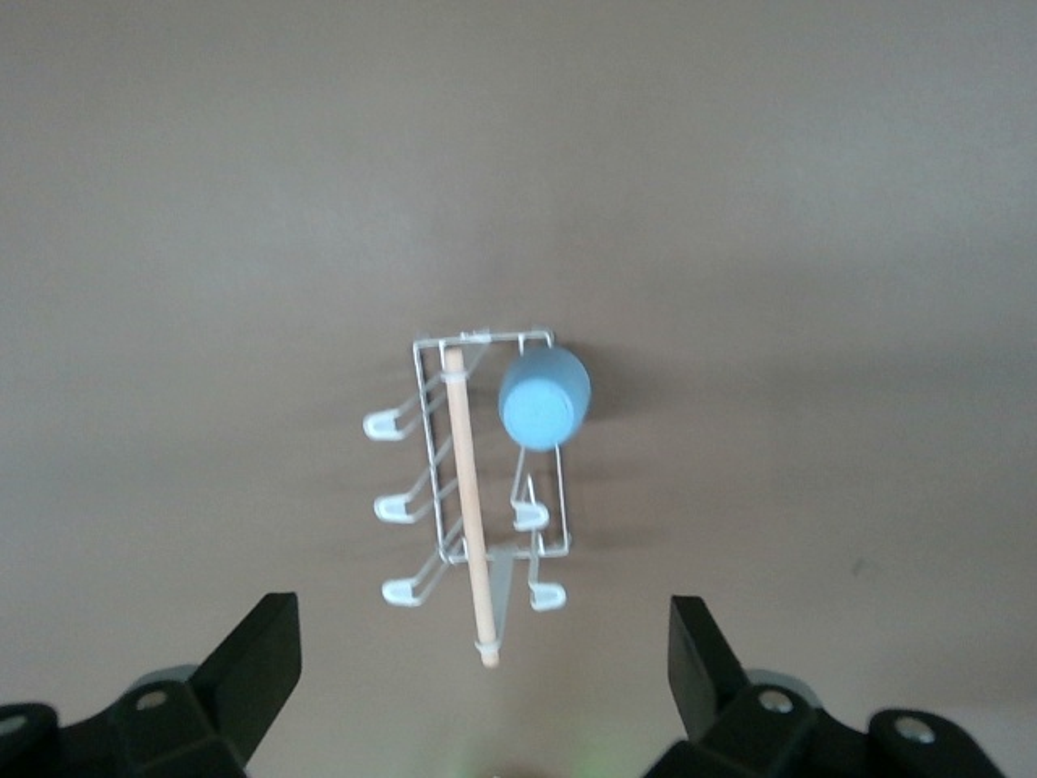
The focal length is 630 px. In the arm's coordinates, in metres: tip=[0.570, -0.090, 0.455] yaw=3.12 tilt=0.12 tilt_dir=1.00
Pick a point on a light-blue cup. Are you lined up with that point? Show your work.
Light-blue cup: at (546, 397)
Where the gripper would land: (534, 405)
Offset right in the image ≈ 0.009 m
Offset up in the image ≈ 0.005 m
Image right, in the arm's axes = (cos(yaw), sin(yaw)) = (cos(3.12), sin(3.12)) = (-1.000, 0.022)
Image up, in the arm's axes = (-sin(yaw), cos(yaw)) = (-0.022, -1.000)
Move = offset right · image right + offset up · image up = 0.009 · (-1.000, 0.022) + 0.005 · (-0.022, -1.000) = (-0.009, -0.005) m
Goal = tip + move = (0.570, -0.090) + (-0.009, -0.005) = (0.561, -0.095) m
Distance to move = √((-0.009)² + (-0.005)²) = 0.010 m
Lined up (within 0.02 m)? 0.010 < 0.02, so yes
